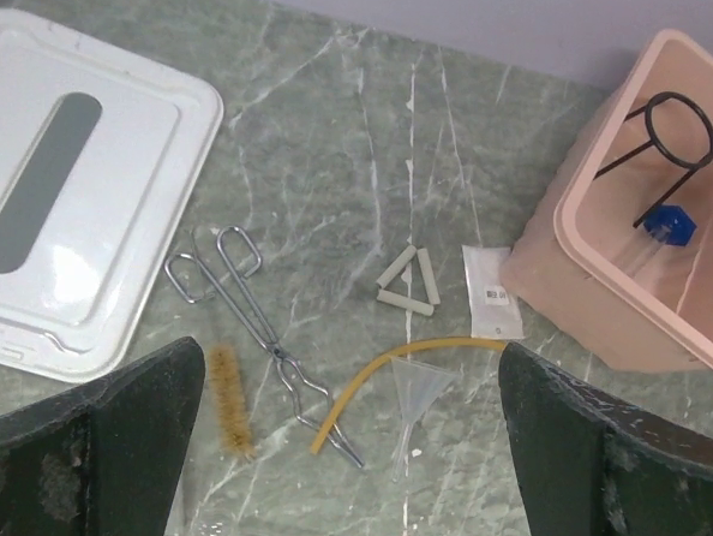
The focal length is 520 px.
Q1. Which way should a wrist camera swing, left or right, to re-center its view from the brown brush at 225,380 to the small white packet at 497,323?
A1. right

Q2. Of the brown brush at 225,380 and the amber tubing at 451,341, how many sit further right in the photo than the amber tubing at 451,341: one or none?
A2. none

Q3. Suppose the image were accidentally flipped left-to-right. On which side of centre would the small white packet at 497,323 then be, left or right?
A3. left

